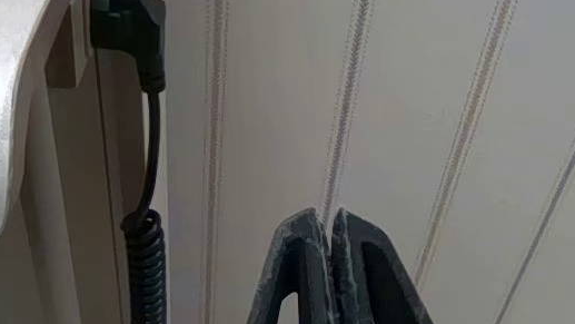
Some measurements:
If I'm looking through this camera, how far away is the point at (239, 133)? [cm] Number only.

68.3

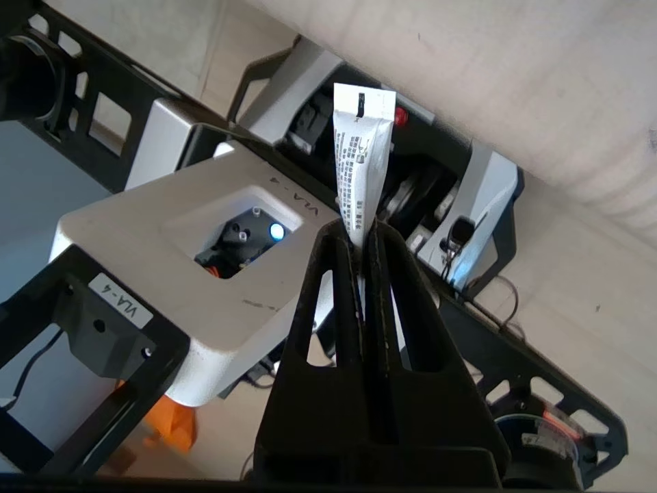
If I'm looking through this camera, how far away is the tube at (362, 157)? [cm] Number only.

10.9

